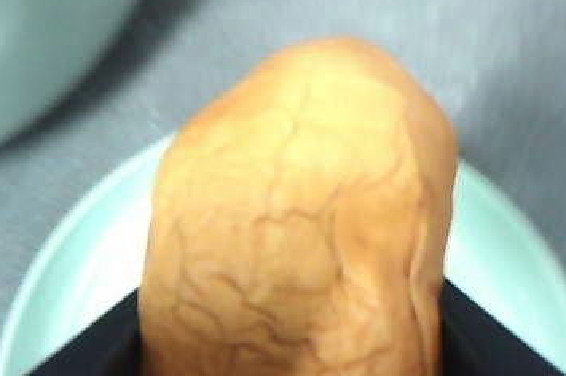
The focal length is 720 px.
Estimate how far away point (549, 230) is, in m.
0.267
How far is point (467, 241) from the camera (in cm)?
25.8
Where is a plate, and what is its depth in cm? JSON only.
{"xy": [88, 265], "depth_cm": 26.9}
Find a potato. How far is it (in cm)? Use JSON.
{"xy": [294, 273], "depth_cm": 9.0}
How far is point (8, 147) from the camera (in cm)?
30.3
